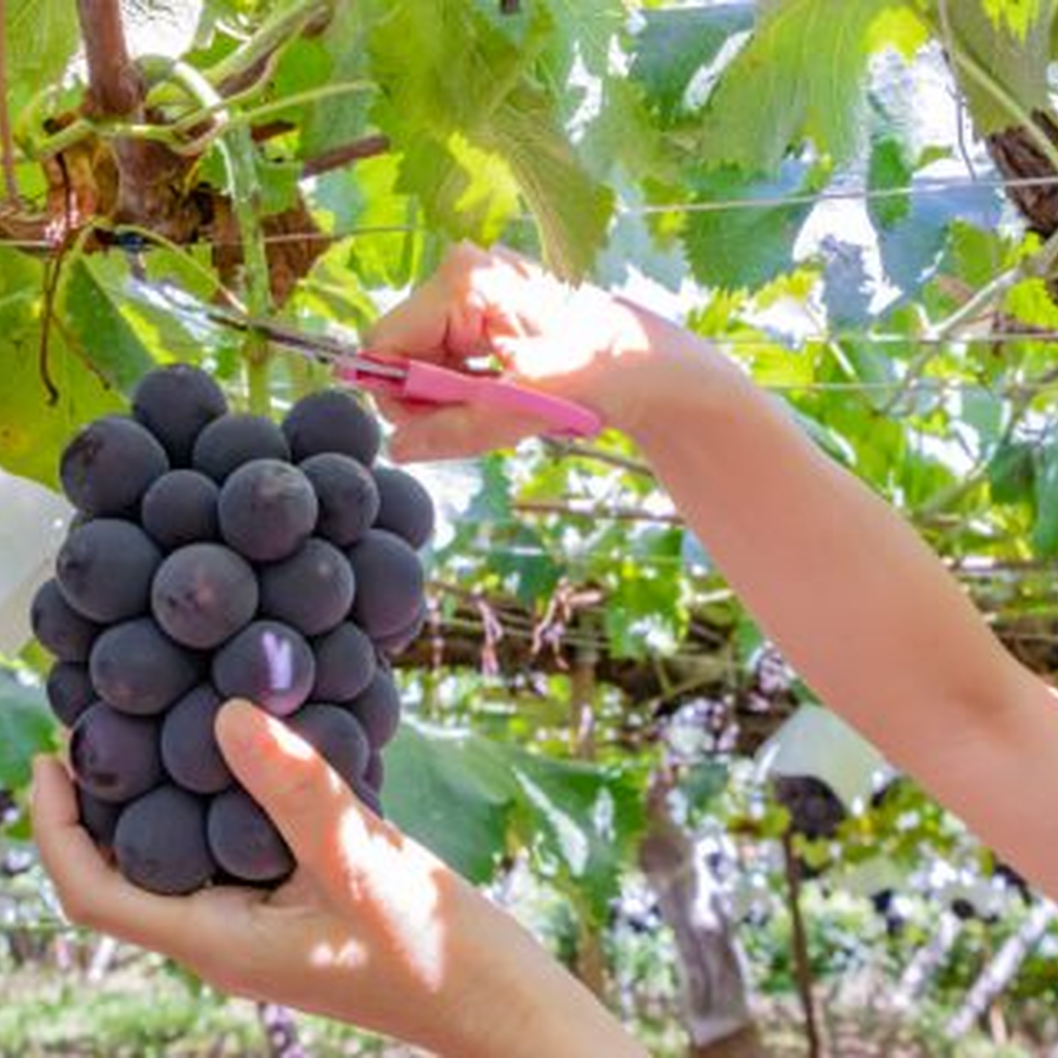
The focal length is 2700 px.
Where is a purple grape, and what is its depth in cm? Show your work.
Pixel: (140, 669)
Endpoints: (90, 656), (196, 679)
Size in the image = √((196 - 90)² + (679 - 656)²) = 108 px
Real size ≈ 3.7 cm
Depth = focal length × real size / size in the image = 2700 × 3.7 / 108 = 92.5 cm
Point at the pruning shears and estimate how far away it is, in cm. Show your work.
Pixel: (388, 368)
Endpoints: (133, 292), (600, 428)
Size in the image = √((600 - 133)² + (428 - 292)²) = 486 px
Real size ≈ 18.7 cm
Depth = focal length × real size / size in the image = 2700 × 18.7 / 486 = 103.9 cm
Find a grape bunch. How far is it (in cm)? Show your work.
Pixel: (223, 613)
Endpoints: (157, 891), (302, 401)
Size in the image = √((302 - 157)² + (891 - 401)²) = 511 px
Real size ≈ 17.8 cm
Depth = focal length × real size / size in the image = 2700 × 17.8 / 511 = 94.1 cm
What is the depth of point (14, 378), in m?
1.18
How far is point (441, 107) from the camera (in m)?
1.08
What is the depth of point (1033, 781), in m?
1.35
